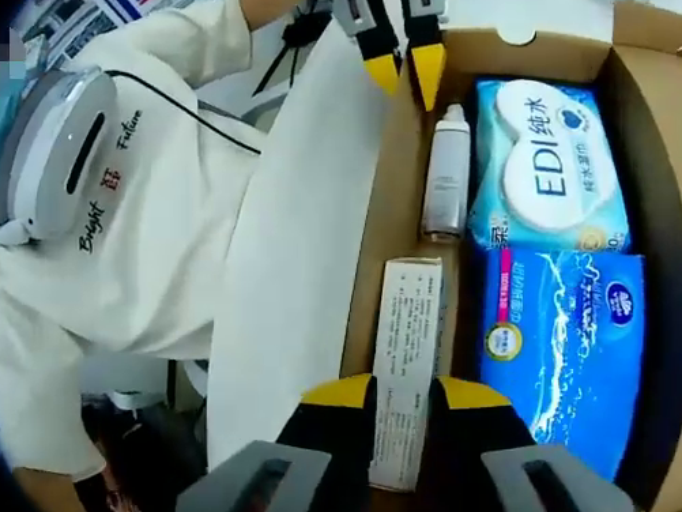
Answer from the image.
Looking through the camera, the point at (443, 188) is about 17.5 centimeters away.
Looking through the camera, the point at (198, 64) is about 31.3 centimeters away.
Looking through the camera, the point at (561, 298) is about 10.5 centimeters away.
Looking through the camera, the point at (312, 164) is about 27.7 centimeters away.
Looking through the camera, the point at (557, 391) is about 9.3 centimeters away.
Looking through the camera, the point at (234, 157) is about 31.1 centimeters away.
